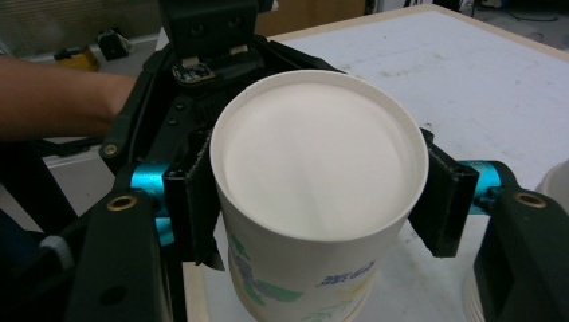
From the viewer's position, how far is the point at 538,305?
0.050m

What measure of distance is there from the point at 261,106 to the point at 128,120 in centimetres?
7.4

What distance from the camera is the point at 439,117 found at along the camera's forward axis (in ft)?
1.069

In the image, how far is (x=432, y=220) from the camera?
8.2 centimetres

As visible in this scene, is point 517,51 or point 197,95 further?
point 517,51

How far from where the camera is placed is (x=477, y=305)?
169mm

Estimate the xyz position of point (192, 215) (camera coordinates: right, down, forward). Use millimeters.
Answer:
(-25, 15, 79)

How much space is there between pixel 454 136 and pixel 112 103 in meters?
0.318

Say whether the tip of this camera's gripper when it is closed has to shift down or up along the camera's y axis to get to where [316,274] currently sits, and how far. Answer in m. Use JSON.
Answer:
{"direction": "down", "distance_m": 0.023}

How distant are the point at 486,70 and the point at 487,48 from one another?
2.89 inches

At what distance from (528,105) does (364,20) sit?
1.103 feet

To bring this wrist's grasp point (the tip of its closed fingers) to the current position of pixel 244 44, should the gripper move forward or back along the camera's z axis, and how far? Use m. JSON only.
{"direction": "forward", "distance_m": 0.040}

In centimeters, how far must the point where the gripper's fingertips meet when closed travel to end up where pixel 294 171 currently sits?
3.5

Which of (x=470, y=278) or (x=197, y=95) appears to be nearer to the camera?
(x=197, y=95)

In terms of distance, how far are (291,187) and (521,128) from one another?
13.16 inches

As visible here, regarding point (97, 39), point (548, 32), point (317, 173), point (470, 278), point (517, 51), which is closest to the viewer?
point (317, 173)

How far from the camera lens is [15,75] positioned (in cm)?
25.0

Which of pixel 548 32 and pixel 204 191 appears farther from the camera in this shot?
pixel 548 32

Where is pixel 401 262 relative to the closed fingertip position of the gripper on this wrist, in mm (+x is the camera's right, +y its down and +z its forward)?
(76, 67, 97)

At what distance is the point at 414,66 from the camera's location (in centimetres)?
41.4

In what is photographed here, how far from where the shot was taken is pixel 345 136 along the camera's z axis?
86 millimetres

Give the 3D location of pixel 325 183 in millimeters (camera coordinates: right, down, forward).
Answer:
(11, 6, 76)

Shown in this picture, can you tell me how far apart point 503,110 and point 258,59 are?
12.24 inches

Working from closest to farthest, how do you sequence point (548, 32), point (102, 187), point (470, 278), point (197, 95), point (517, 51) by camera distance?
1. point (197, 95)
2. point (470, 278)
3. point (517, 51)
4. point (102, 187)
5. point (548, 32)

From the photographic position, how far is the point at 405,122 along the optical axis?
0.090m

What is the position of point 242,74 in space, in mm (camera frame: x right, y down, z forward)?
(-22, -44, 150)

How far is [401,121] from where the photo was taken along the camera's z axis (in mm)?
91
